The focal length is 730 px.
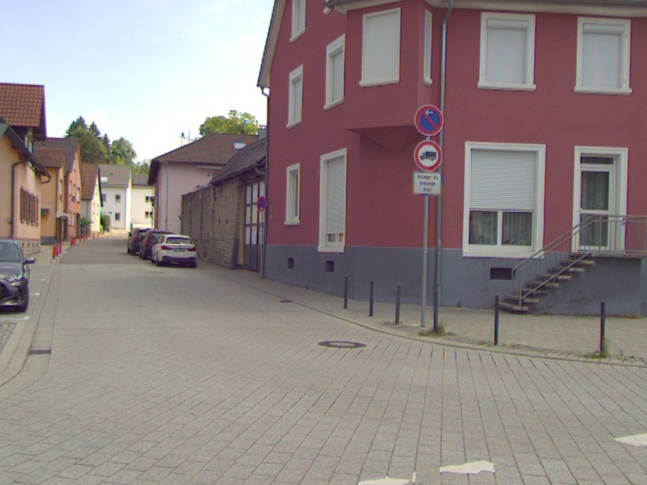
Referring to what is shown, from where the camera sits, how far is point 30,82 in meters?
38.6

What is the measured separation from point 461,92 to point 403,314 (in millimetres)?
6462

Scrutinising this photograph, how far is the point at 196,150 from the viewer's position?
6224cm

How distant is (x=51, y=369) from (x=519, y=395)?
5.26m

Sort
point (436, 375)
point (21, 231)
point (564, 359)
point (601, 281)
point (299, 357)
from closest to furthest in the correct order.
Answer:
point (436, 375), point (299, 357), point (564, 359), point (601, 281), point (21, 231)

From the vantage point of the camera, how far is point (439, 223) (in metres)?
19.1

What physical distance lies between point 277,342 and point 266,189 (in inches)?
665

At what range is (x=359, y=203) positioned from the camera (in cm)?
1997

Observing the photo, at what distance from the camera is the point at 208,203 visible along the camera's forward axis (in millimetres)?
38783

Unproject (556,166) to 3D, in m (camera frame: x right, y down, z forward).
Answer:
(5.97, -1.90, 19.57)

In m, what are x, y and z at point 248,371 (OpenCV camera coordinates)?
(-0.90, 1.48, 8.72)

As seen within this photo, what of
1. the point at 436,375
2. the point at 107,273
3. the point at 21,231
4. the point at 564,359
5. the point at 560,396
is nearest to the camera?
the point at 560,396

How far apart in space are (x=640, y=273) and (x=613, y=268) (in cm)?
170

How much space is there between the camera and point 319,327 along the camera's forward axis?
13.6m

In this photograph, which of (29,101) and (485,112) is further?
(29,101)

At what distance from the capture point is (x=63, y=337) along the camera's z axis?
37.1ft

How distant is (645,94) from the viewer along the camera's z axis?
65.4ft

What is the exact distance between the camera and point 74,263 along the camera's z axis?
29.7m

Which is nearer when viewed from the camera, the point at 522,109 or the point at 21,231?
the point at 522,109

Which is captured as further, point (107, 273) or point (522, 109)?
point (107, 273)

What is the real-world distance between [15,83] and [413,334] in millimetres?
32328

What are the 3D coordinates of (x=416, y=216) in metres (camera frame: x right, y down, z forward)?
(2.34, -0.66, 19.20)

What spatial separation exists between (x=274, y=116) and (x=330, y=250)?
25.2ft
